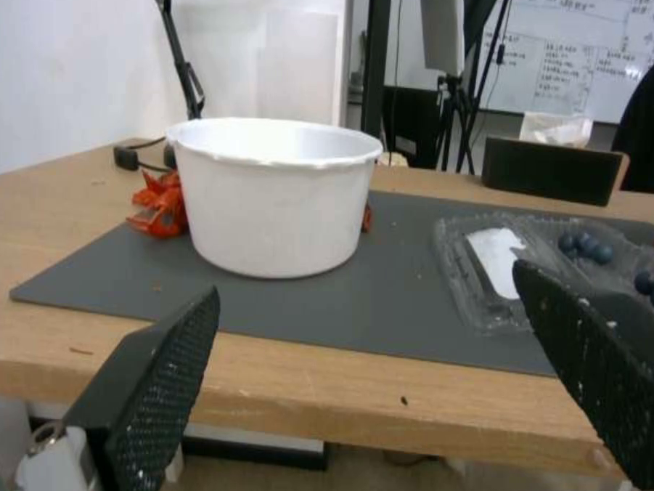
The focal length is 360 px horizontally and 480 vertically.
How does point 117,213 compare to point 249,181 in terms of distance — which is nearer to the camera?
point 249,181

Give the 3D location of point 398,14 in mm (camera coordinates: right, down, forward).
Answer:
(508, -1234, 2519)

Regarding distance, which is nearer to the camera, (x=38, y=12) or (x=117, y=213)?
(x=117, y=213)

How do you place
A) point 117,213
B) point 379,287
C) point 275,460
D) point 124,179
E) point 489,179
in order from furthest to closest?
point 275,460
point 489,179
point 124,179
point 117,213
point 379,287

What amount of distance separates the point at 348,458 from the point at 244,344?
1.018m

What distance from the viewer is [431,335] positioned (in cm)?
28.2

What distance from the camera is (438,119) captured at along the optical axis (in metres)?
2.598

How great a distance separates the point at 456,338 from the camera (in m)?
0.281

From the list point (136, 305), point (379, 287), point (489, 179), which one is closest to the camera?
point (136, 305)

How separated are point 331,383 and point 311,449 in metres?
0.965

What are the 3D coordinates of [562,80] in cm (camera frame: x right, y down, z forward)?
(160.4, -84.5, 237.1)

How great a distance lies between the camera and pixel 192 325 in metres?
0.100

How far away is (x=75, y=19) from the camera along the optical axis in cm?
79.0

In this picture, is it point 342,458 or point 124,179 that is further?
point 342,458

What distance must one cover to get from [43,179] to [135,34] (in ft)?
1.221

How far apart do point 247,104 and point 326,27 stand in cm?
22.6

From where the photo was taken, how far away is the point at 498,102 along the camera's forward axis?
8.024 feet

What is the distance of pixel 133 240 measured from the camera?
1.270ft

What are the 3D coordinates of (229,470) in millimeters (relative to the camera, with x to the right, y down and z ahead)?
(-299, 516, 1075)

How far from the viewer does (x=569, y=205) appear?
25.91 inches

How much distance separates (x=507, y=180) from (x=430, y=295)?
48.5cm

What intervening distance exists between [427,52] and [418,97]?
3.508ft

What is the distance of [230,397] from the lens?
0.222 meters
